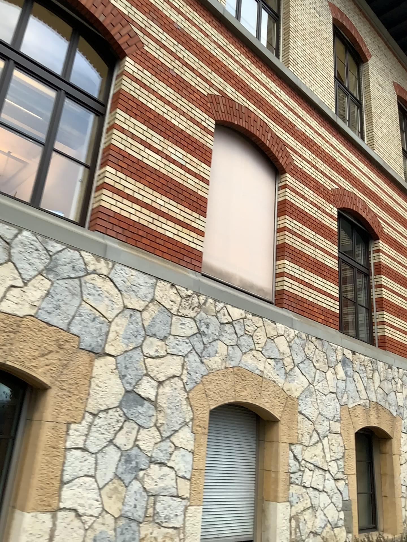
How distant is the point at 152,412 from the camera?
14.9 feet

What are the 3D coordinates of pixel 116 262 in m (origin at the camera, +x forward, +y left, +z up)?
(4.64, 0.89, 0.03)

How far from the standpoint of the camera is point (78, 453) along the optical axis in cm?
393

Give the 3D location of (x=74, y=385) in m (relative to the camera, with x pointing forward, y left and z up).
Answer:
(4.03, 1.15, -1.08)

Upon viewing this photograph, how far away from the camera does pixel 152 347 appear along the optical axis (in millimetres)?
4730

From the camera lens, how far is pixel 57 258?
4.17 metres

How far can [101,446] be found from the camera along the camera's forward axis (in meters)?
4.10

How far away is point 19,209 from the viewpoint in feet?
13.5

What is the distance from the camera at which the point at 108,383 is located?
427 cm

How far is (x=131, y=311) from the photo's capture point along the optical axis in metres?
4.64

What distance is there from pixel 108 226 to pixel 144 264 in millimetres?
584

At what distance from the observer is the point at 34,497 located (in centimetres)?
360

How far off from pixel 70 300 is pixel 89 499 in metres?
1.74

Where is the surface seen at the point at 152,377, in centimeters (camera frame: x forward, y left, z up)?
(465, 52, -115)
